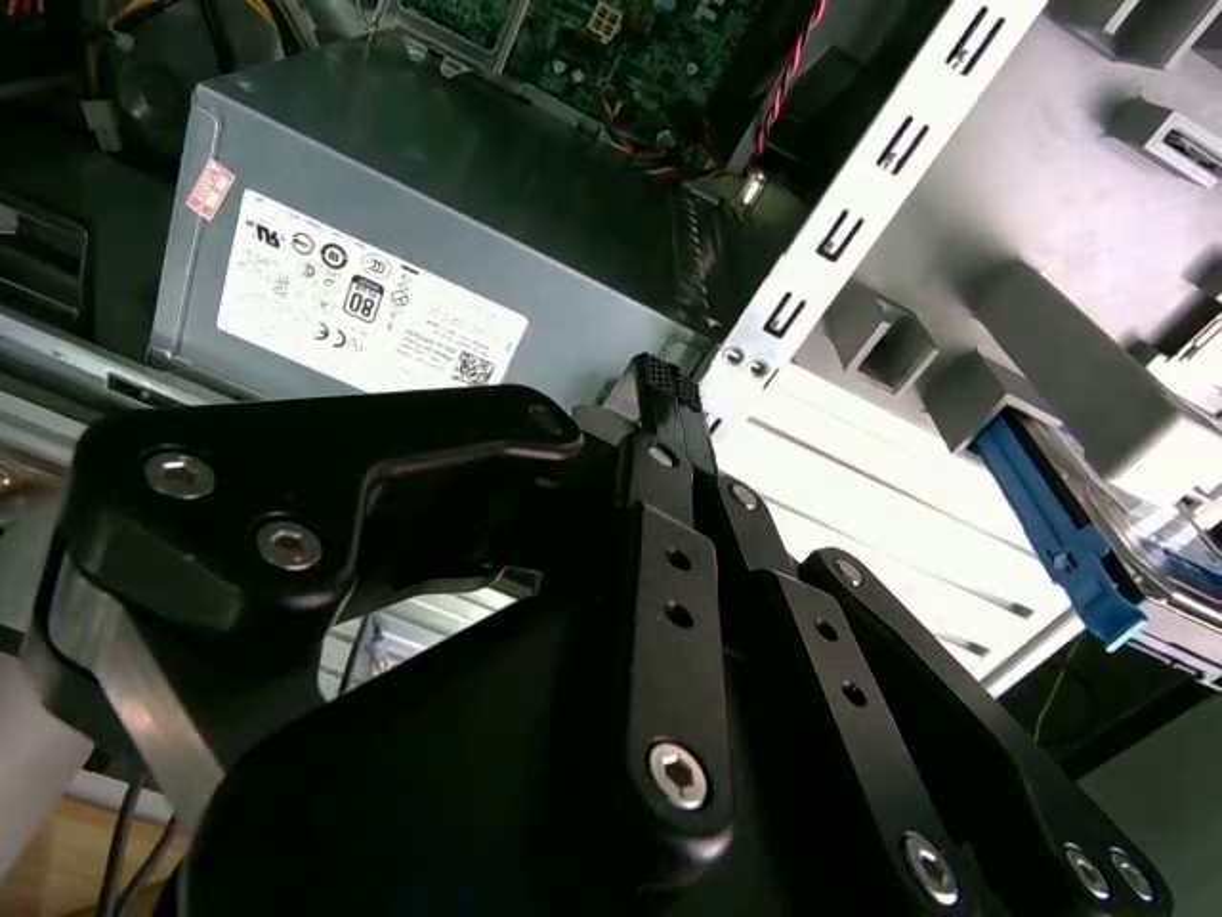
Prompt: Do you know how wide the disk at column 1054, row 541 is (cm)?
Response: 2.1 cm.

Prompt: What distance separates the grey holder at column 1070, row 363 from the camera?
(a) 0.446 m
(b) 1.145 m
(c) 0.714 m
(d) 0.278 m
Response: (d) 0.278 m

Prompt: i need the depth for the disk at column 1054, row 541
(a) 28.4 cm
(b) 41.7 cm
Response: (a) 28.4 cm

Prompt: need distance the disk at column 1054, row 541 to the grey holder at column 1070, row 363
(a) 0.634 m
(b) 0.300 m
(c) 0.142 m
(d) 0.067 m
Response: (d) 0.067 m

